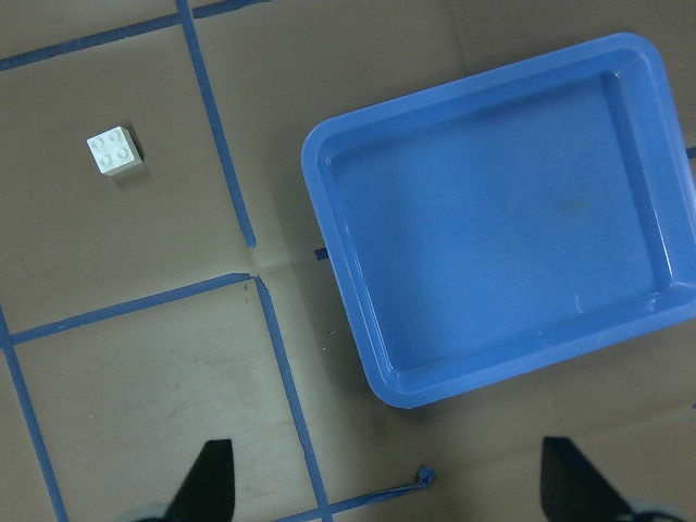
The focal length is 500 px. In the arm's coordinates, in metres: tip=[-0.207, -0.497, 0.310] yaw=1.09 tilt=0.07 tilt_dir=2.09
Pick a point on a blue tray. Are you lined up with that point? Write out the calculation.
Blue tray: at (506, 212)
Spot straight below the gripper: (354, 312)
Offset right in the image ≈ 0.146 m
Offset up in the image ≈ 0.087 m
Image right, in the arm's axes = (cos(yaw), sin(yaw)) = (cos(1.09), sin(1.09)) = (0.462, 0.887)
Image up, in the arm's axes = (-sin(yaw), cos(yaw)) = (-0.887, 0.462)
Move = offset right · image right + offset up · image up = 0.146 · (0.462, 0.887) + 0.087 · (-0.887, 0.462) = (-0.010, 0.170) m
Target = tip + move = (-0.207, -0.497) + (-0.010, 0.170) = (-0.217, -0.327) m
Length of the move = √((-0.010)² + 0.170²) = 0.170 m
Lined up (within 0.02 m)? 0.170 ≥ 0.02, so no
